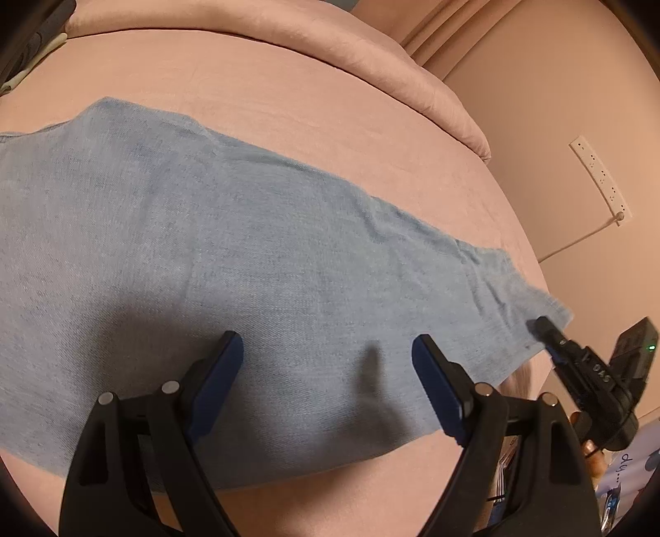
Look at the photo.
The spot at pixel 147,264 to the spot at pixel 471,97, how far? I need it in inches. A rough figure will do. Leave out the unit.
62
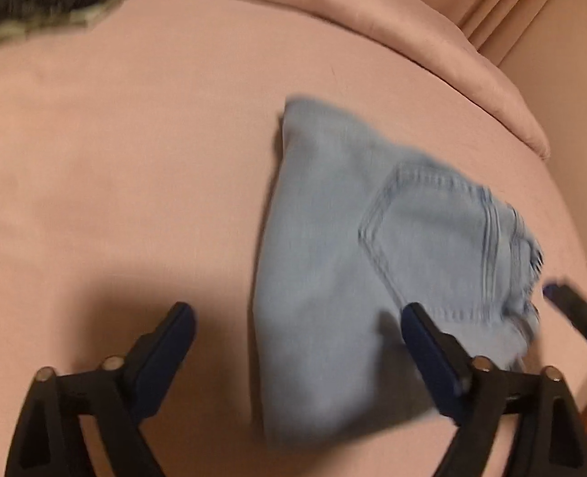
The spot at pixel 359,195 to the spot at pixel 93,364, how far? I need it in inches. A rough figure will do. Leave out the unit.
7
